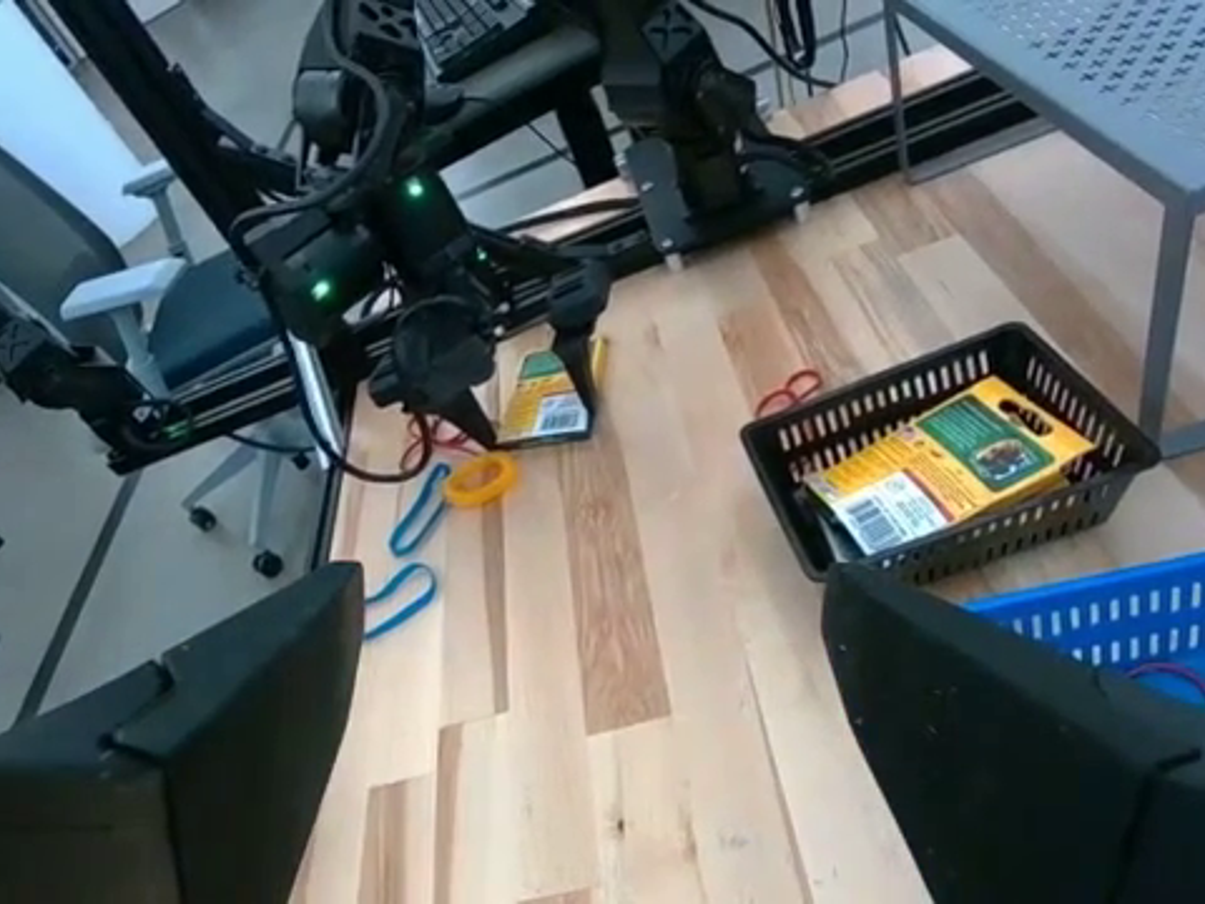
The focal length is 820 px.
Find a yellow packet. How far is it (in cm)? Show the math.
Location: (982, 453)
Endpoints: (846, 529), (1051, 417)
Apparent size = sqrt((1051 - 846)^2 + (529 - 417)^2) = 234 px
Real size ≈ 11.8 cm
Distance from the camera = focal length * real size / apparent size = 820 * 11.8 / 234 = 41.4 cm
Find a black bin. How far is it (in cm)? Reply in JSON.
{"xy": [799, 440], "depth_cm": 45.2}
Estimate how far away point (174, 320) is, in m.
1.846
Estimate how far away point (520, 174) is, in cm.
260.8
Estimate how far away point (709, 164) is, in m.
0.639
